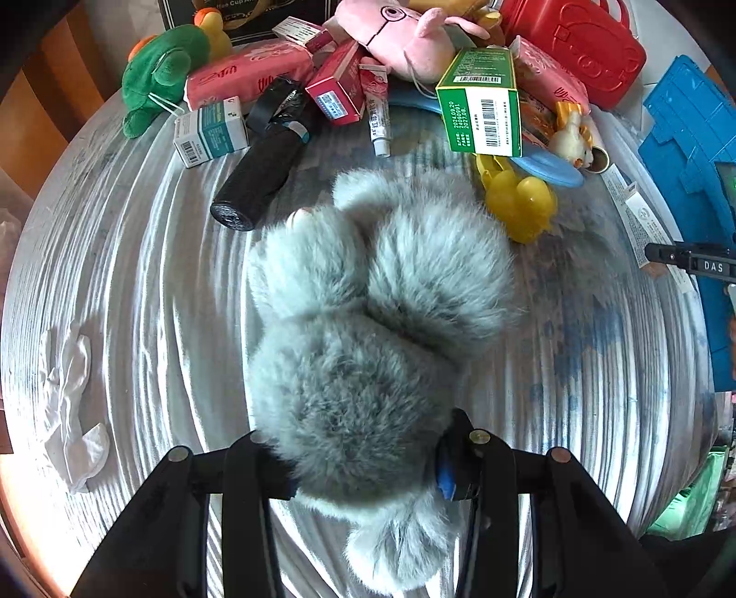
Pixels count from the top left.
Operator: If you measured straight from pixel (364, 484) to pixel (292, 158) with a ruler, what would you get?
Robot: 20.2 cm
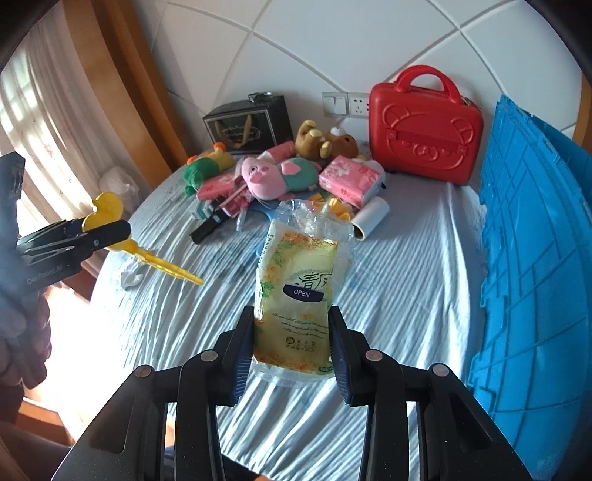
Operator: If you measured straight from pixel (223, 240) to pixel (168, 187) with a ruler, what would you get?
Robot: 45.1 cm
